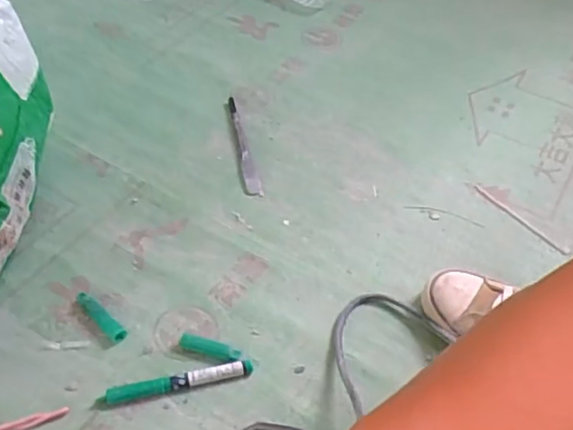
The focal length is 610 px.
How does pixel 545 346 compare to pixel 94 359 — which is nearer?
pixel 545 346

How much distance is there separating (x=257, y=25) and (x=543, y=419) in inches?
36.64

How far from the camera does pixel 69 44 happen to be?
1.038 meters

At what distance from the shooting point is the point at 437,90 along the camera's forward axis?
973 mm

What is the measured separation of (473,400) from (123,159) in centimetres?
65.9

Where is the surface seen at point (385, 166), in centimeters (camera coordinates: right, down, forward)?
(13.8, -6.7, 85.0)

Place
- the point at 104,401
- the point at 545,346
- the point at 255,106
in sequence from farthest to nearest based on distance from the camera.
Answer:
1. the point at 255,106
2. the point at 104,401
3. the point at 545,346

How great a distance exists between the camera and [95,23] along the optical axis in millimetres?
1075

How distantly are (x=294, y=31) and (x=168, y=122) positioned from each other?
311mm

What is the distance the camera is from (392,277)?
73.2cm

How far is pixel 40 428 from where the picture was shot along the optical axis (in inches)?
23.27

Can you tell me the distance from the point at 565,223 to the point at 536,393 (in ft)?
1.828

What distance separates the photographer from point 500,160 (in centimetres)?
87.0

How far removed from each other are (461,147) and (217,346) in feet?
1.526

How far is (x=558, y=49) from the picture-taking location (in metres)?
1.054

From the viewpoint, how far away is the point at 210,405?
0.621 meters

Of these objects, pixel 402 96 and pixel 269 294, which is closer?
pixel 269 294

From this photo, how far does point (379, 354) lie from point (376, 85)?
1.583 feet

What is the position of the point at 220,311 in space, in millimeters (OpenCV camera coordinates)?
(-75, 110, 694)

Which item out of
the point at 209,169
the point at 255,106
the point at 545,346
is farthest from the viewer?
the point at 255,106

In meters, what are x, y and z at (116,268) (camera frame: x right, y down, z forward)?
(-0.203, 0.064, 0.727)

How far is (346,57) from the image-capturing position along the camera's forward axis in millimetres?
1035

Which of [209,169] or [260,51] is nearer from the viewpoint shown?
[209,169]
